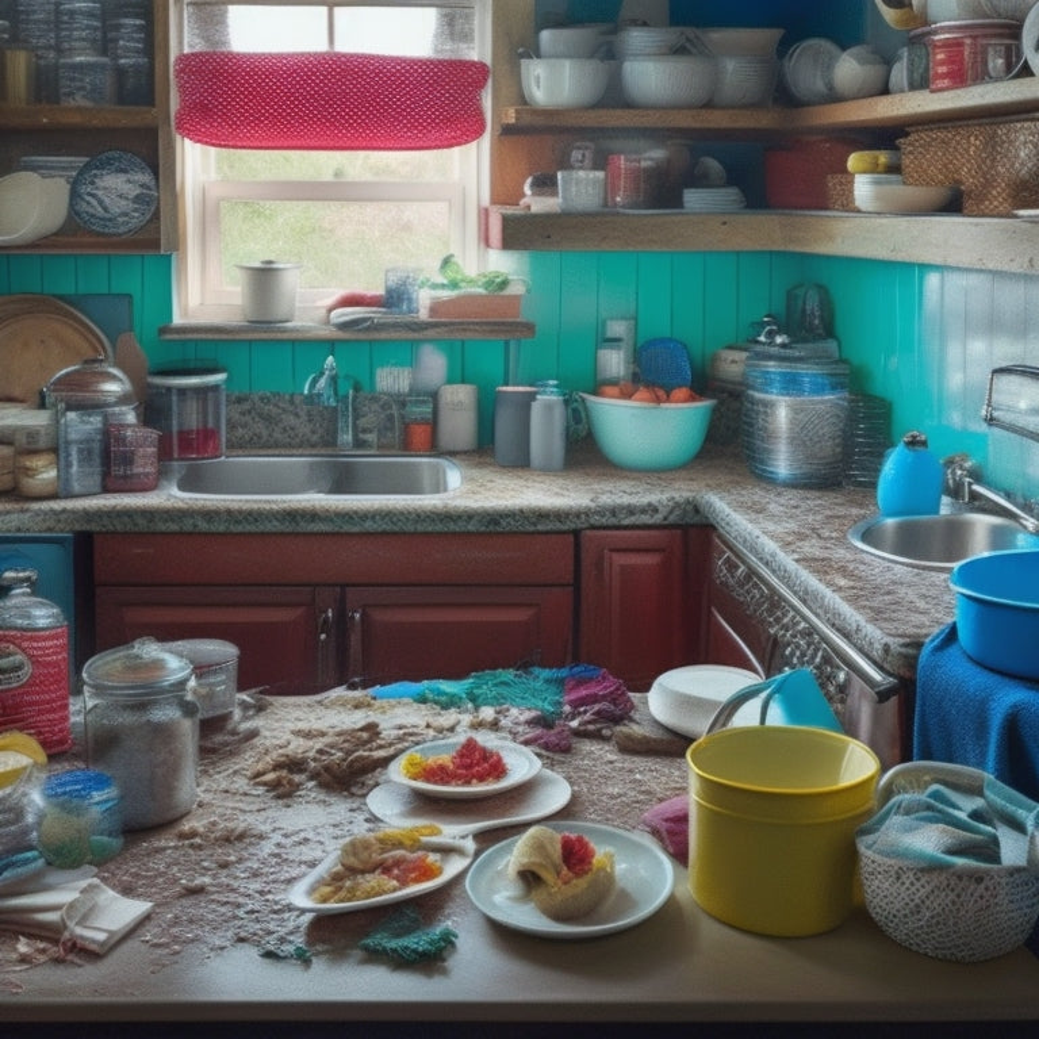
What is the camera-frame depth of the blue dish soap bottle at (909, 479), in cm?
336.3
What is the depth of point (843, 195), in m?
3.832
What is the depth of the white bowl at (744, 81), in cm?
420.3
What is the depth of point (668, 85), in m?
4.152
